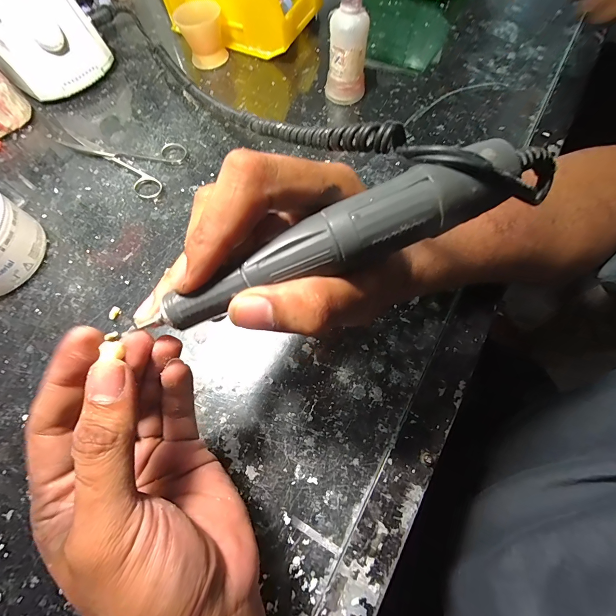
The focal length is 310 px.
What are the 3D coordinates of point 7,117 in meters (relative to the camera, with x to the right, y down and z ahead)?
(-0.320, -0.203, 0.329)

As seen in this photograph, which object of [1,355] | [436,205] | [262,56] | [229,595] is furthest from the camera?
[262,56]

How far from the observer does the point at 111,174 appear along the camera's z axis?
31.8cm

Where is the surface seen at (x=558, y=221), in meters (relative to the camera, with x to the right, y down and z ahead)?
(0.167, -0.058, 0.207)

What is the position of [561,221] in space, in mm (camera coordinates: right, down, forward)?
(169, -58, 207)

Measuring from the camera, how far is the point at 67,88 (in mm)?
345

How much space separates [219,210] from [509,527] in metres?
0.331

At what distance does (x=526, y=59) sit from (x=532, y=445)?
1.403 ft

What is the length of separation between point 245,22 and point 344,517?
0.494 meters

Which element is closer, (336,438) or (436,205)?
(436,205)

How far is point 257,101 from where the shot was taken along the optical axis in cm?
35.4

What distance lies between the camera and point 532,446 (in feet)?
0.953

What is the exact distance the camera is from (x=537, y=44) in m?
0.373

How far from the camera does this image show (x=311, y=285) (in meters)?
0.111

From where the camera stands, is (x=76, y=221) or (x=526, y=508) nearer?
(x=526, y=508)

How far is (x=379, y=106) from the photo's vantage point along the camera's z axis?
0.345 m

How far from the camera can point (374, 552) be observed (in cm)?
19.8

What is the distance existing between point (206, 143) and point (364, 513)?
36.6 cm

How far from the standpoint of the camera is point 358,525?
204 mm

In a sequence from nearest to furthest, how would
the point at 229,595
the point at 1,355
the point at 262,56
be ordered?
the point at 229,595, the point at 1,355, the point at 262,56

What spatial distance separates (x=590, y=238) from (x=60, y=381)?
31.8 cm

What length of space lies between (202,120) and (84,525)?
369 mm

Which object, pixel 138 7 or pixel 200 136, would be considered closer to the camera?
pixel 200 136
